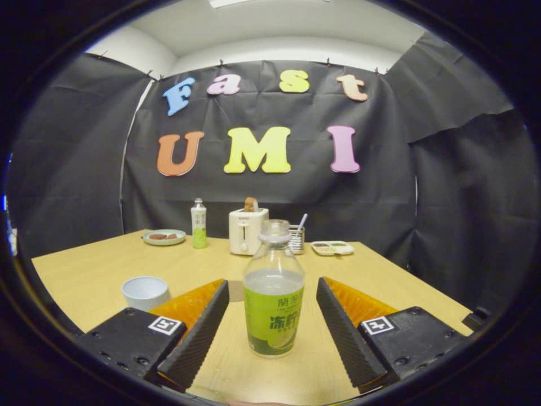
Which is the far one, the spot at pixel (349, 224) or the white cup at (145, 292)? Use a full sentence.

Comparing the white cup at (145, 292) and the spot at pixel (349, 224), the more distant object is the spot at pixel (349, 224).

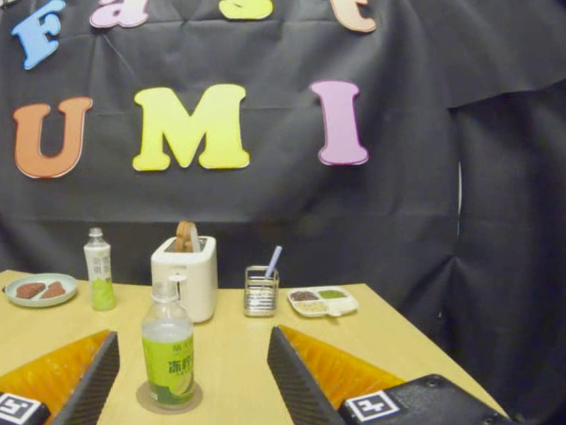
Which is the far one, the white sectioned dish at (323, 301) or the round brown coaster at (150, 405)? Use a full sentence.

Comparing the round brown coaster at (150, 405) and the white sectioned dish at (323, 301), the more distant object is the white sectioned dish.

